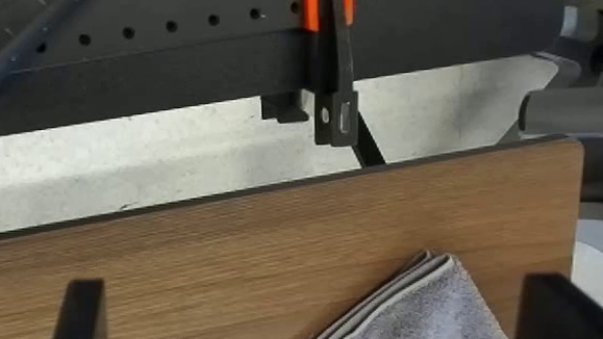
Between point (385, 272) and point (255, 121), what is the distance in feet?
2.379

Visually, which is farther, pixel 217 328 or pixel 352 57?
pixel 217 328

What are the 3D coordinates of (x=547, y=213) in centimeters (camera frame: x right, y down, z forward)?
(21.4, 4.1, 71.5)

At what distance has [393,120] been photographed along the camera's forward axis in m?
1.470

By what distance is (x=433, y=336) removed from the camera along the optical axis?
67.8cm

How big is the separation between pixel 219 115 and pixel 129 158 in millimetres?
172

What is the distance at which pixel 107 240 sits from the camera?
0.566 meters

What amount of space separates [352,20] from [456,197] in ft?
0.749

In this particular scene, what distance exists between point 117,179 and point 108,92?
0.861 metres

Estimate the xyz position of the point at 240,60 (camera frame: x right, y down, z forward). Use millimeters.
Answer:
(-39, -68, 483)

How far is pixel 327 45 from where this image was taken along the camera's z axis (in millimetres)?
481

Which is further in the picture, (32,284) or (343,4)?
(32,284)

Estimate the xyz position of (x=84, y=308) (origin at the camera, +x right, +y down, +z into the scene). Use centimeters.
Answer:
(-3.9, 2.5, 13.3)

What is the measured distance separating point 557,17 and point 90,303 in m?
0.497

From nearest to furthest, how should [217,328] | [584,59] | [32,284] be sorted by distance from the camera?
1. [32,284]
2. [217,328]
3. [584,59]

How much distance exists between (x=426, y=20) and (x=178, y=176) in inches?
33.99

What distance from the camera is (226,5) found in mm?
462

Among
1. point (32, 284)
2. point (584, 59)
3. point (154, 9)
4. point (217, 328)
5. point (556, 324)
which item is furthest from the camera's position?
point (584, 59)

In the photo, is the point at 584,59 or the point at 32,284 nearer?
the point at 32,284

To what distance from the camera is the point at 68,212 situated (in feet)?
4.180

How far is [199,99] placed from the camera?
18.98 inches

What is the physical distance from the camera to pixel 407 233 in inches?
26.20

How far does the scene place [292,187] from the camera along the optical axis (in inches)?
24.10
